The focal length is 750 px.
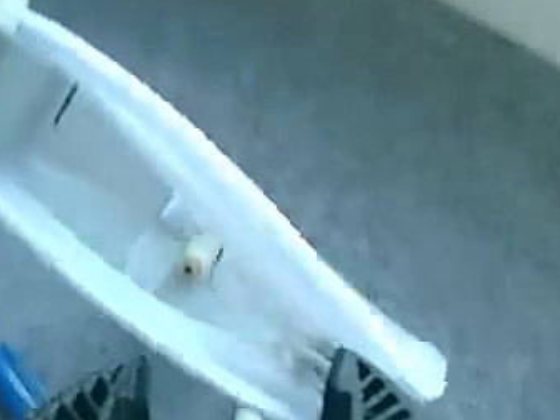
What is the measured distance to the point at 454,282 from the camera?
1.198ft

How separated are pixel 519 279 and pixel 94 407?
29.6 centimetres

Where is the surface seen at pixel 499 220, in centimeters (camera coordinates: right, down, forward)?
(11.1, 0.6, 39.7)

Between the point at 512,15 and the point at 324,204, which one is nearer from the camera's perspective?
the point at 324,204

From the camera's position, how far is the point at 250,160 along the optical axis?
400 millimetres

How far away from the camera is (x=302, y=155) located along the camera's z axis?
1.340 feet

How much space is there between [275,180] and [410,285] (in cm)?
8.7

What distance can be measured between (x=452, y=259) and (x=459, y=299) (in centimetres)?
2.4

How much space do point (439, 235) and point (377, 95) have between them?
0.11 metres

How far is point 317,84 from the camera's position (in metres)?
0.45

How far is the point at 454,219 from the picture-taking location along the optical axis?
394 mm

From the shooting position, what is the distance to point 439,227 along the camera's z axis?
15.29 inches

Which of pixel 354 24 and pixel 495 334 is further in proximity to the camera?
pixel 354 24

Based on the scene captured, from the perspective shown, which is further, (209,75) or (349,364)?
(209,75)

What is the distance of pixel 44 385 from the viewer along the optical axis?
294mm

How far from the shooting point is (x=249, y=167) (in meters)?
0.40

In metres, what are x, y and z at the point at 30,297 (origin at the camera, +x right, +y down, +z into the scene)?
(-0.109, 0.038, 0.320)

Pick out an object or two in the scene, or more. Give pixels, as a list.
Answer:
- pouch [134,195]
